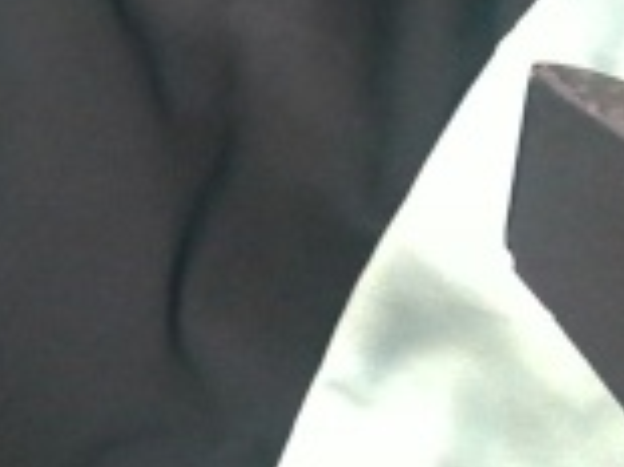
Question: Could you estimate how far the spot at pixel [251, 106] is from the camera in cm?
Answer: 15.9

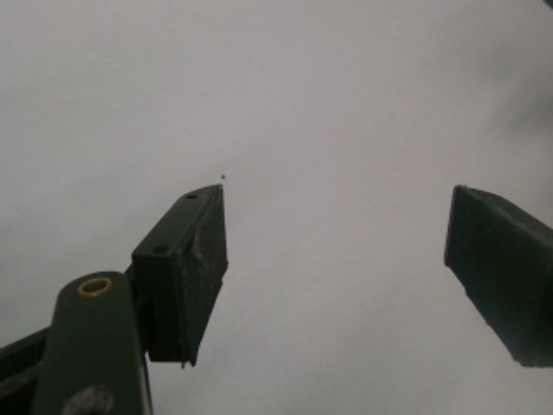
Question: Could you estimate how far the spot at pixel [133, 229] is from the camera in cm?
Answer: 17.5

